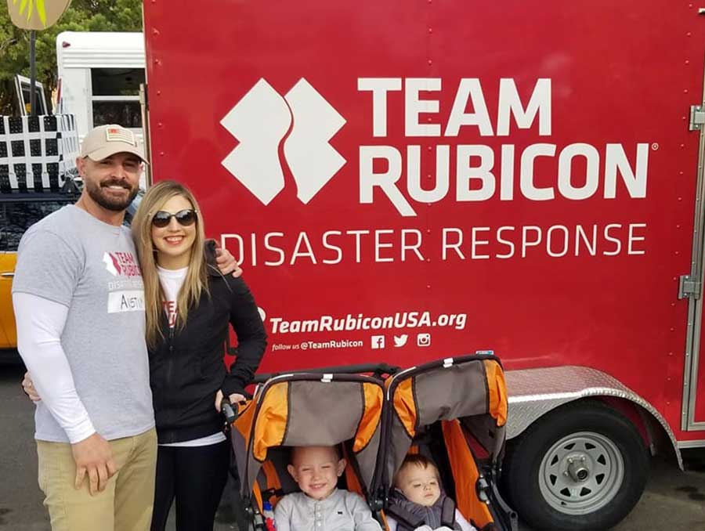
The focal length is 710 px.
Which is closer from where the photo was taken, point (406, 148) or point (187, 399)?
point (187, 399)

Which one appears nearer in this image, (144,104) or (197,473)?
(197,473)

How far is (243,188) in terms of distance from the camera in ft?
10.8

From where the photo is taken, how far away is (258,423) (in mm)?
2494

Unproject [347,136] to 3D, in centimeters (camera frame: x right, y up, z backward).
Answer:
(-2, 61, -334)

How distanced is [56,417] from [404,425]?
1219 millimetres

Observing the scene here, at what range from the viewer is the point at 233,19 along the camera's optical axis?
3199 mm

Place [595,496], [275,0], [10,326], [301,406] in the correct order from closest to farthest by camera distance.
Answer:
[301,406]
[275,0]
[595,496]
[10,326]

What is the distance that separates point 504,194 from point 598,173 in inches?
19.7

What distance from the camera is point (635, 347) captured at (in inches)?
146

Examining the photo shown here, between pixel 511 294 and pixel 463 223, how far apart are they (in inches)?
17.4

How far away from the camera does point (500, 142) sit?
3.44m

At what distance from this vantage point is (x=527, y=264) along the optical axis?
11.7 ft

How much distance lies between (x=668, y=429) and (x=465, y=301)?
126cm

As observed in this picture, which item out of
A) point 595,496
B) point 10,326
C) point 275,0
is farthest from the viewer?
point 10,326

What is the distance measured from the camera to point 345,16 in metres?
3.29

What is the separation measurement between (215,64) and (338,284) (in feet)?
3.85

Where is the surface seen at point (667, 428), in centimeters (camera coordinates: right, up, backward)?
(163, -84, -365)

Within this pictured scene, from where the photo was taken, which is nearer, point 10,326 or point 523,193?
point 523,193

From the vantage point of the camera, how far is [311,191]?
132 inches

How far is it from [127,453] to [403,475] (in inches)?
44.8

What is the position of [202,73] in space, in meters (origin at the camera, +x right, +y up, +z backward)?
(-0.68, 0.87, -3.19)

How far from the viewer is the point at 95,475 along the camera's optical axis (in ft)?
7.26
